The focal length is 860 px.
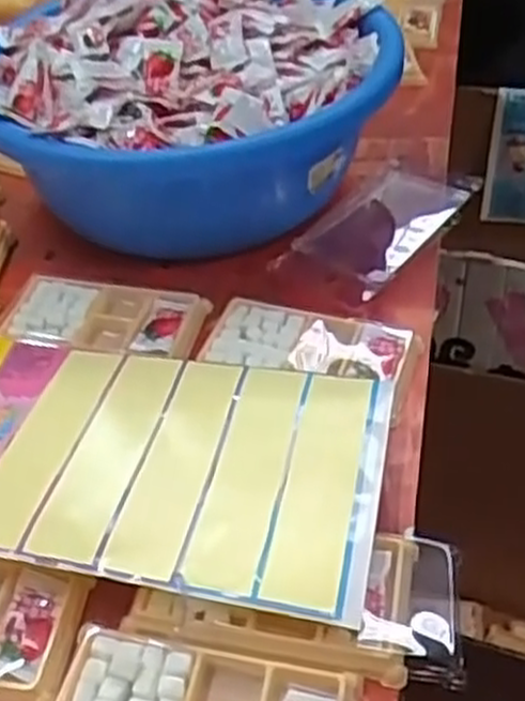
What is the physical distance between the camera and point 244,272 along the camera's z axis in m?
0.613

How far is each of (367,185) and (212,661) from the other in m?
0.444

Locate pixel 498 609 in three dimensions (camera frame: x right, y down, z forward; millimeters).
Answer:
(309, 339, 1127)

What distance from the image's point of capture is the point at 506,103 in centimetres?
107.0

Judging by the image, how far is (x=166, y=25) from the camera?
66.6 cm

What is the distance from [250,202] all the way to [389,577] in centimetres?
27.6

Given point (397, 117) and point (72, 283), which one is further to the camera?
point (397, 117)

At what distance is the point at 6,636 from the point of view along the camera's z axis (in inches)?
16.09

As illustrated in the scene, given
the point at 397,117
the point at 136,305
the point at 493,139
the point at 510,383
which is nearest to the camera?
the point at 136,305

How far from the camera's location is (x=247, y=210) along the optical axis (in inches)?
23.50

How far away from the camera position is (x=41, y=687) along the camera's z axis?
1.292 feet

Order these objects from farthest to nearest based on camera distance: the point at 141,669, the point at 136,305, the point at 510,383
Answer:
the point at 510,383
the point at 136,305
the point at 141,669

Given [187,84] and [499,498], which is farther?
[499,498]

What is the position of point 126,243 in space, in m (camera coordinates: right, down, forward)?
(-0.100, -0.078, 0.628)

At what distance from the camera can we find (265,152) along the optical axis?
54.5 centimetres

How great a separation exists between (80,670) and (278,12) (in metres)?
0.515

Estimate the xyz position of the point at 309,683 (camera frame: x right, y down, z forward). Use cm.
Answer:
(2.2, 15.5, 39.5)

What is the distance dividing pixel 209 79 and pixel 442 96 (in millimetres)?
324

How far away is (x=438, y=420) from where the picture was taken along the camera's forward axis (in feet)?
3.045

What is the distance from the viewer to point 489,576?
106.5 centimetres

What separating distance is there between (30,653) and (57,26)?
46.9 centimetres

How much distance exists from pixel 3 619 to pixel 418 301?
1.112 feet
